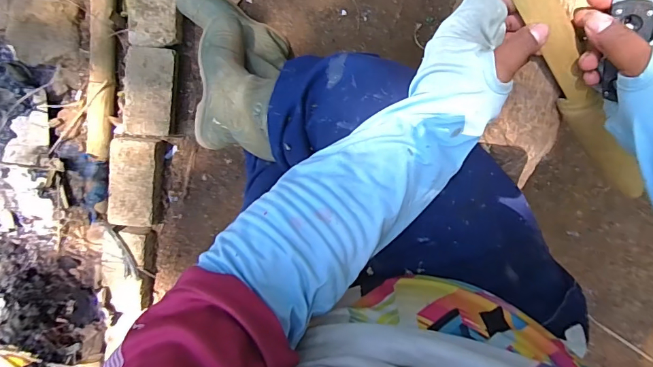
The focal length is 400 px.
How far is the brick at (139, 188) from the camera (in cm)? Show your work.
Opposite edges: (139, 138), (129, 227)
Actual span ≈ 22.4 cm
Span in the image = √((139 − 129)² + (227 − 138)²) = 90 px
Depth = focal length × actual span / span in the image = 400 × 22.4 / 90 = 99.6 cm
